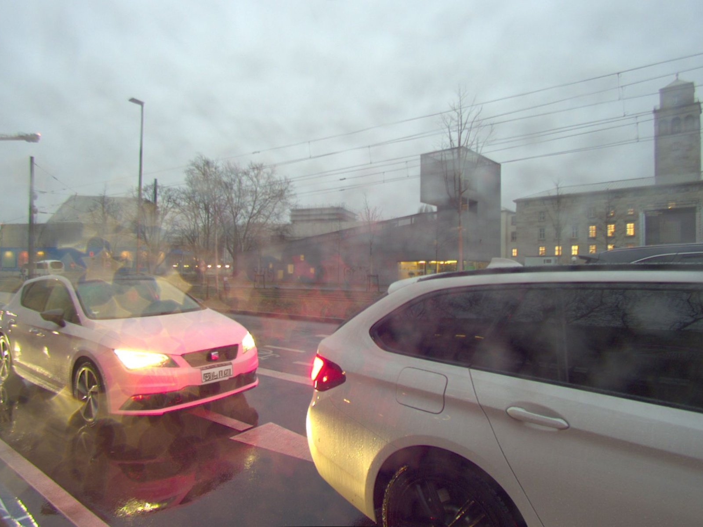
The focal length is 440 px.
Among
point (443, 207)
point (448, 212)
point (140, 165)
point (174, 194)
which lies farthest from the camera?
point (174, 194)

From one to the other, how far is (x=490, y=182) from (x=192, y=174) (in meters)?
52.4

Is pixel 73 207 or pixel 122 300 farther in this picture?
pixel 73 207

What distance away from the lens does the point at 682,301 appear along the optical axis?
5.34 ft

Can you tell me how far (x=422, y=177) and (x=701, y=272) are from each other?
148ft

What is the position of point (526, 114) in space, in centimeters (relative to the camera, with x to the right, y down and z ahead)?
(69, -58, 177)

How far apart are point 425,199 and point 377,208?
66.7 ft

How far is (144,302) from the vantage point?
6024 mm

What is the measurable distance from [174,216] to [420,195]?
47.0 m

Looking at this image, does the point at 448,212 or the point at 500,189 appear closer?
the point at 448,212

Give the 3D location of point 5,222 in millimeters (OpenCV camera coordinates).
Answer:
(-28873, -3273, 35391)

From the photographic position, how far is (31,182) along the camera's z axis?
32785 millimetres

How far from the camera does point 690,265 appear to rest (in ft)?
5.37

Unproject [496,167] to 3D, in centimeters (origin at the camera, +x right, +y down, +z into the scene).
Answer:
(1595, -1028, 4912)

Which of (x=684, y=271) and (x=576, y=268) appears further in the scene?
(x=576, y=268)

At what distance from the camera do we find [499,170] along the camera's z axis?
49839mm

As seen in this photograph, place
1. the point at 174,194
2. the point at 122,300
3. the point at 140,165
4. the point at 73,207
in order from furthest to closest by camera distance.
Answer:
the point at 174,194, the point at 73,207, the point at 140,165, the point at 122,300

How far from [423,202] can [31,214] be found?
1354 inches

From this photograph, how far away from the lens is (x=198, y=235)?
214 ft

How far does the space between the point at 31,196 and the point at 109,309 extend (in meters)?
33.9

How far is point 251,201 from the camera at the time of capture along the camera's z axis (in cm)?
7217

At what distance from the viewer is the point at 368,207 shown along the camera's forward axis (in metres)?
25.9

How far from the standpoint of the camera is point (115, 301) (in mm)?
6568
